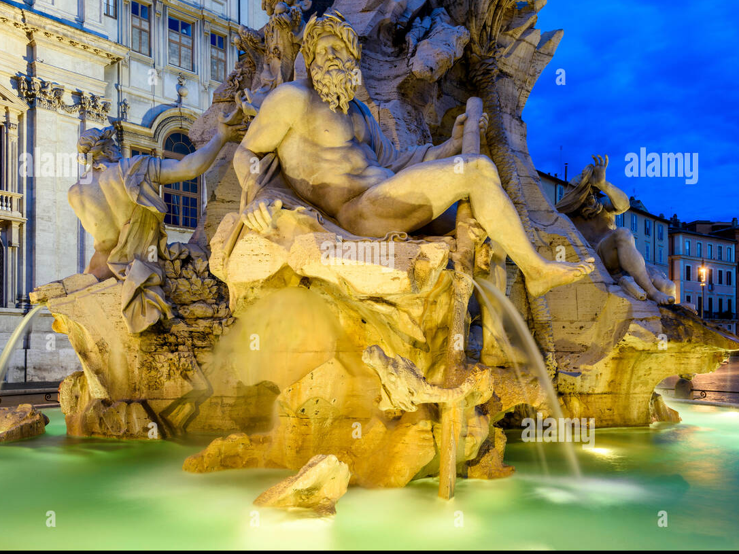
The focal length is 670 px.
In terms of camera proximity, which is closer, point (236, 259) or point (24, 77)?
point (236, 259)

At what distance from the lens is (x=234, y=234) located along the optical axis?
4.39 metres

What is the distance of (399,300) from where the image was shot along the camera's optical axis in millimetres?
3985

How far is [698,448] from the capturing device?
20.1 feet

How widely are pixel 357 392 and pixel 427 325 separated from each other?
753 millimetres

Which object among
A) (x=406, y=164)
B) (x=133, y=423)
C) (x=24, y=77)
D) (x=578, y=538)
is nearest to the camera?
(x=578, y=538)

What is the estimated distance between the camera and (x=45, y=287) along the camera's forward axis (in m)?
6.08

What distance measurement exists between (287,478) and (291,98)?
7.83 ft

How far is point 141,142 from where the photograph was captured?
23020 millimetres

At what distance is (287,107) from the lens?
14.5 feet

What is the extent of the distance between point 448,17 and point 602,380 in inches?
171

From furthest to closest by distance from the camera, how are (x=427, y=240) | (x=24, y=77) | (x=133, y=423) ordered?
(x=24, y=77), (x=133, y=423), (x=427, y=240)

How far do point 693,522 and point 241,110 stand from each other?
4.67m

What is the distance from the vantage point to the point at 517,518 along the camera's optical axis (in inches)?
144

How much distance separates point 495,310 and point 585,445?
2.03 meters

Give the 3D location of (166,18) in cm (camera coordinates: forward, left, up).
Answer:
(2395, 725, 927)

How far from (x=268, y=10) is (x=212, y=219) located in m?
2.29

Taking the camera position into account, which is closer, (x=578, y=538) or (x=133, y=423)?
(x=578, y=538)

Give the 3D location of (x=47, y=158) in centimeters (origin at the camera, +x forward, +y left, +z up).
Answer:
(1979, 959, 352)

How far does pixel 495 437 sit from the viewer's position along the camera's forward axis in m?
4.76

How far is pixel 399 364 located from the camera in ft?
12.6

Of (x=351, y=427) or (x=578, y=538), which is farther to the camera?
(x=351, y=427)

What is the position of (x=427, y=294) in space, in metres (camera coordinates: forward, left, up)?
(4.14, -0.36, -0.11)
